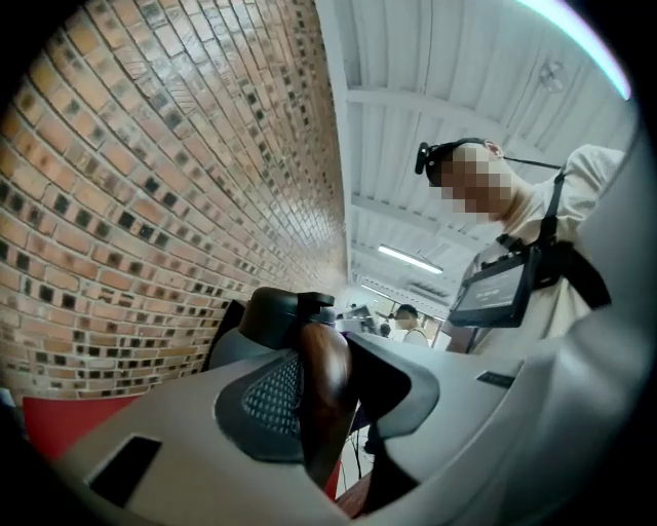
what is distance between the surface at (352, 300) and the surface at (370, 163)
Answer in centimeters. 508.8 cm
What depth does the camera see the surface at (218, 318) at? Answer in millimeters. 735 mm
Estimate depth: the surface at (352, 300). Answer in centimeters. 589.9 cm
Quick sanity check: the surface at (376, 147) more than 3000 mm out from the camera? no
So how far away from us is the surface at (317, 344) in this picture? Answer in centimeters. 8.6 cm
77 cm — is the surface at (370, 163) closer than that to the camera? no
